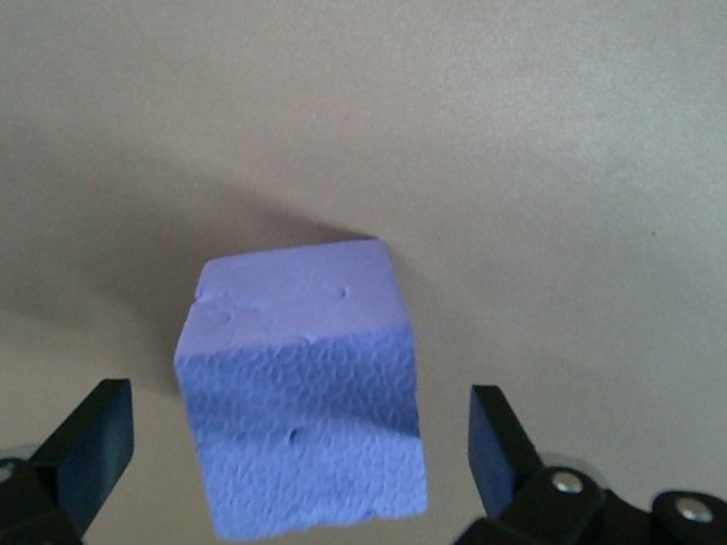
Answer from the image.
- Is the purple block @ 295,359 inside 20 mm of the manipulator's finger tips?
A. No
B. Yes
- A.
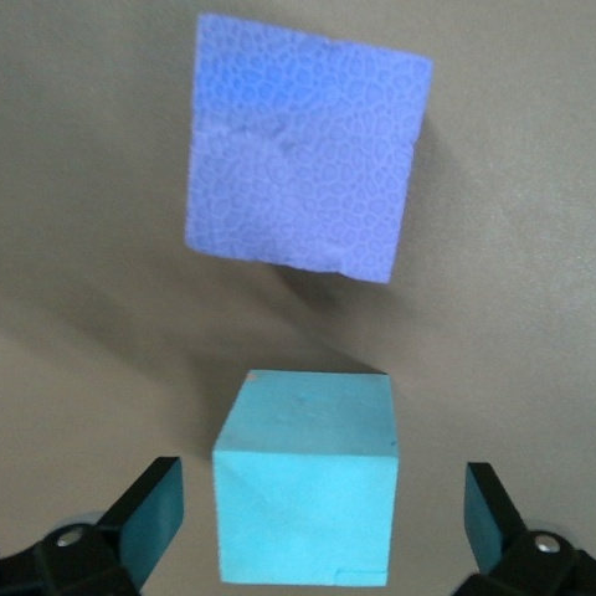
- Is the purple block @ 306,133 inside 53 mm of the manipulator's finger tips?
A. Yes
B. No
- B.
